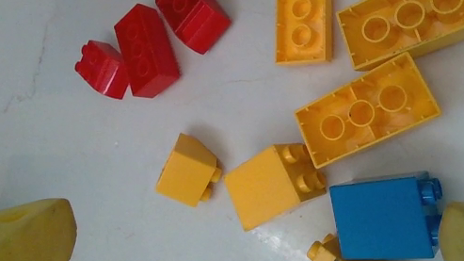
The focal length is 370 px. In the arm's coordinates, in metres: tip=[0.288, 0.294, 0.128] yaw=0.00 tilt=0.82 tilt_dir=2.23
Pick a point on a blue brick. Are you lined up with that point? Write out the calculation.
Blue brick: at (387, 218)
Spot straight below the gripper: (359, 188)
Offset right in the picture ≈ 0.011 m
Offset up in the picture ≈ -0.011 m
Picture right, in the arm's axes = (cos(yaw), sin(yaw)) = (cos(0.00), sin(0.00)) = (1.000, 0.000)
Picture up, in the arm's axes = (-sin(yaw), cos(yaw)) = (0.000, 1.000)
Move = offset right × picture right + offset up × picture up = 0.011 × (1.000, 0.000) + (-0.011) × (0.000, 1.000) = (0.011, -0.011) m
Goal = tip + move = (0.288, 0.294) + (0.011, -0.011) = (0.299, 0.283) m
Distance to move = √(0.011² + (-0.011)²) = 0.016 m
Lined up (within 0.02 m)? 0.016 < 0.02, so yes
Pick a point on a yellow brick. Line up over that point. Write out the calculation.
Yellow brick: at (280, 178)
Spot straight below the gripper: (359, 188)
Offset right in the picture ≈ -0.040 m
Offset up in the picture ≈ 0.002 m
Picture right, in the arm's axes = (cos(yaw), sin(yaw)) = (cos(0.00), sin(0.00)) = (1.000, 0.000)
Picture up, in the arm's axes = (-sin(yaw), cos(yaw)) = (0.000, 1.000)
Move = offset right × picture right + offset up × picture up = -0.040 × (1.000, 0.000) + 0.002 × (0.000, 1.000) = (-0.040, 0.002) m
Goal = tip + move = (0.288, 0.294) + (-0.040, 0.002) = (0.248, 0.296) m
Distance to move = √((-0.040)² + 0.002²) = 0.040 m
Lined up to begin with (within 0.02 m)? 0.040 ≥ 0.02, so no
